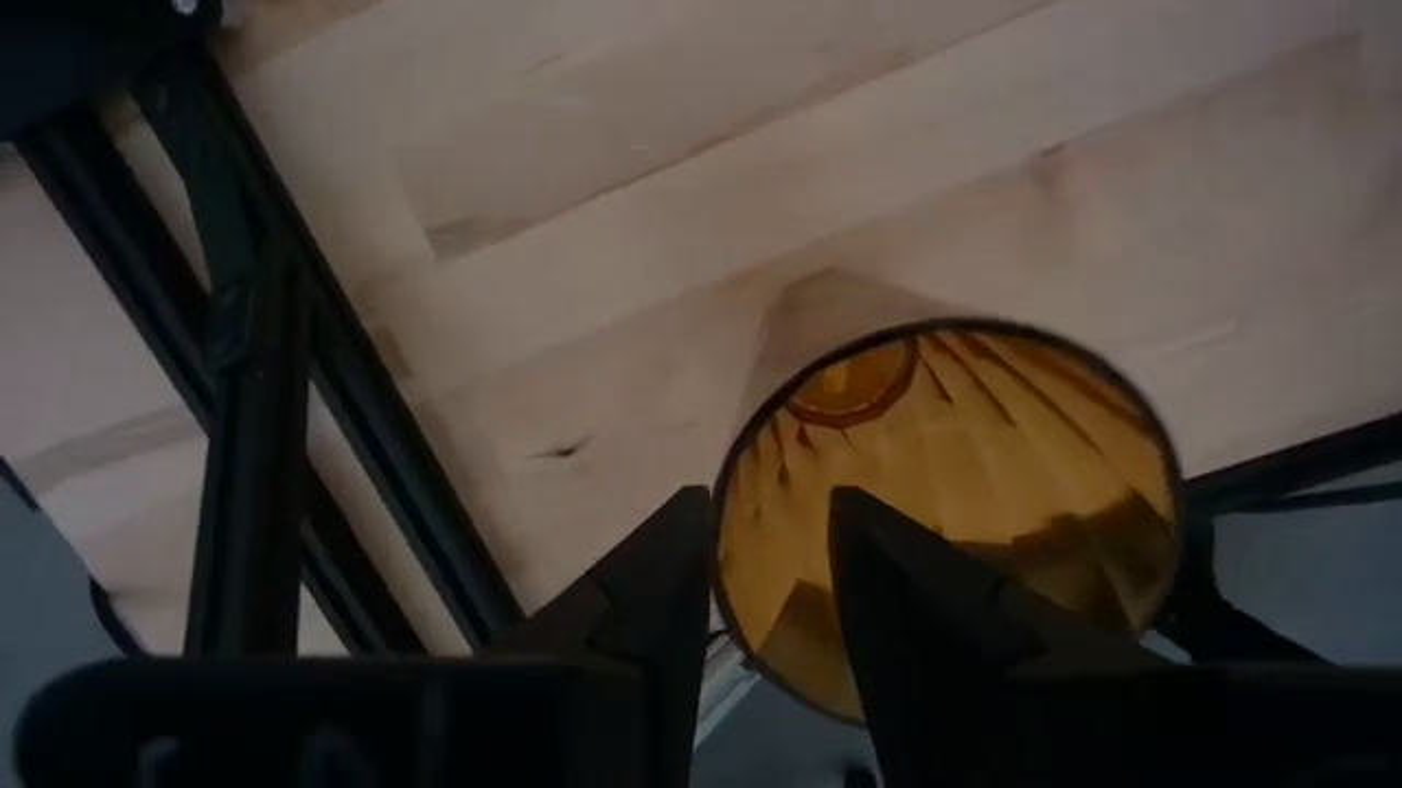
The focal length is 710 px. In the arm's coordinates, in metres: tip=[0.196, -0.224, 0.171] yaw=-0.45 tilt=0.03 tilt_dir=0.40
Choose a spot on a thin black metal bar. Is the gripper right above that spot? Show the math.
Thin black metal bar: at (66, 145)
Going straight down, the gripper lands at: (722, 301)
Offset right in the picture ≈ -0.245 m
Offset up in the picture ≈ 0.061 m
Picture right, in the arm's axes = (cos(yaw), sin(yaw)) = (cos(-0.45), sin(-0.45)) = (0.900, -0.435)
Picture up, in the arm's axes = (-sin(yaw), cos(yaw)) = (0.435, 0.900)
Move = offset right · picture right + offset up · picture up = -0.245 · (0.900, -0.435) + 0.061 · (0.435, 0.900) = (-0.194, 0.161) m
Target = tip + move = (0.196, -0.224) + (-0.194, 0.161) = (0.002, -0.063) m
Distance to move = √((-0.194)² + 0.161²) = 0.252 m
Lined up (within 0.02 m)? 0.252 ≥ 0.02, so no
